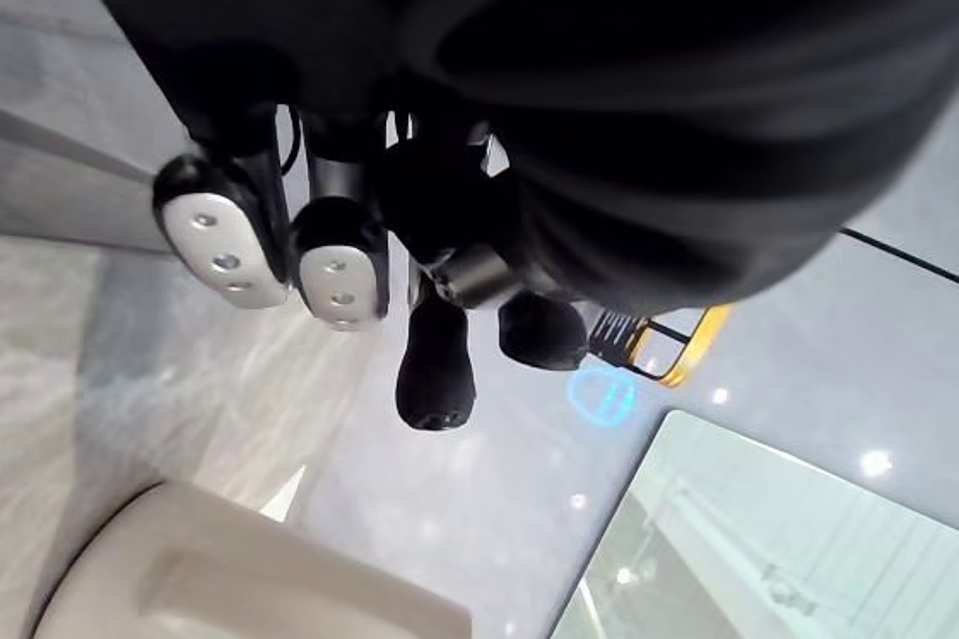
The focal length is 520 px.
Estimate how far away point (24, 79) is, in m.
0.081
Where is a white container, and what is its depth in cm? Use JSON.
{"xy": [197, 617], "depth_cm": 14.6}
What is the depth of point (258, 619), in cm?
14.9
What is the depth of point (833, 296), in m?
0.466
